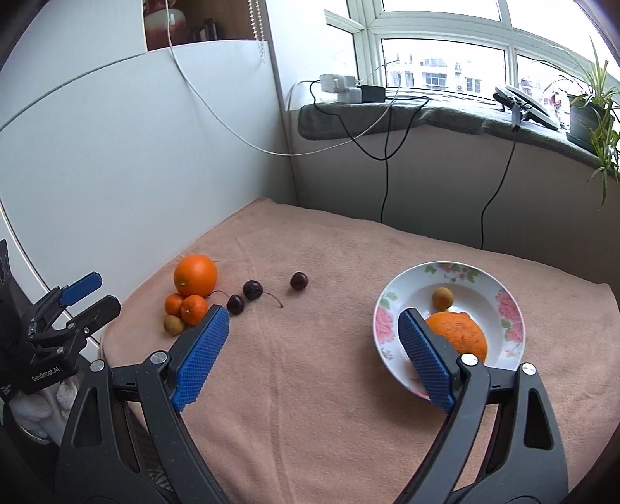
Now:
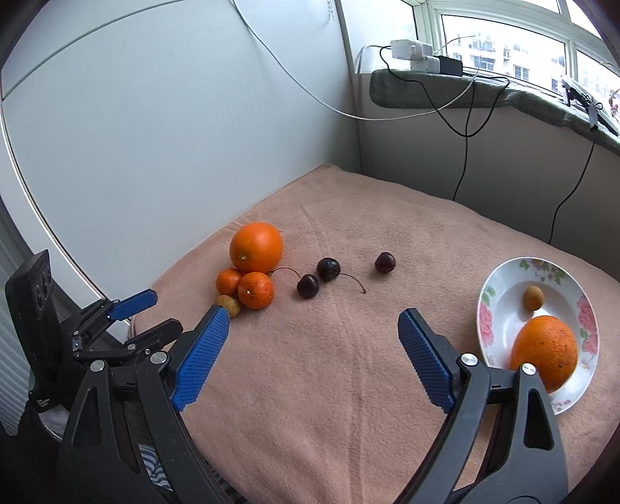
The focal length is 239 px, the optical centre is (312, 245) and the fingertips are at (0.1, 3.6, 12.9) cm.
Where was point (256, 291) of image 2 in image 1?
[193, 310]
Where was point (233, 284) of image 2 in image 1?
[177, 306]
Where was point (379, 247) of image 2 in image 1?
[297, 268]
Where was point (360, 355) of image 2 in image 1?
[276, 356]
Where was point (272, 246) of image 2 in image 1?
[206, 273]
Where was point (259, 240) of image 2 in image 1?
[194, 269]
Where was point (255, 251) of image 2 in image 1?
[191, 278]
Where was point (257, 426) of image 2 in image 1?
[199, 417]
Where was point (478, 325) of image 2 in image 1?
[374, 326]
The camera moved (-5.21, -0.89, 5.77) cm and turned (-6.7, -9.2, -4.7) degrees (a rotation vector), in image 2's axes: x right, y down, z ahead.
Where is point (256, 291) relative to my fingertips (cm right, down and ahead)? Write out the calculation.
Same point in image 1: (193, 310)
Lens distortion: too large to triangulate
Estimated depth ≈ 24.3 cm
Right of the camera ≈ -5.8 cm
Down from the camera ≈ 4.8 cm
From the fingertips = (right, down, depth) − fingertips = (-5.8, 4.8, 24.3) − (0.1, 3.6, 12.9) = (-5.9, 1.2, 11.4) cm
Between the fingers? no
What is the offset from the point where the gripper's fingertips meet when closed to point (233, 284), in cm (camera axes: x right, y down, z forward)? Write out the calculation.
Same point in image 1: (177, 306)
Lens distortion: too large to triangulate
Estimated depth ≈ 26.1 cm
Right of the camera ≈ -9.0 cm
Down from the camera ≈ 4.5 cm
From the fingertips = (right, down, depth) − fingertips = (-9.0, 4.5, 26.1) − (0.1, 3.6, 12.9) = (-9.1, 0.9, 13.2) cm
Between the fingers? no
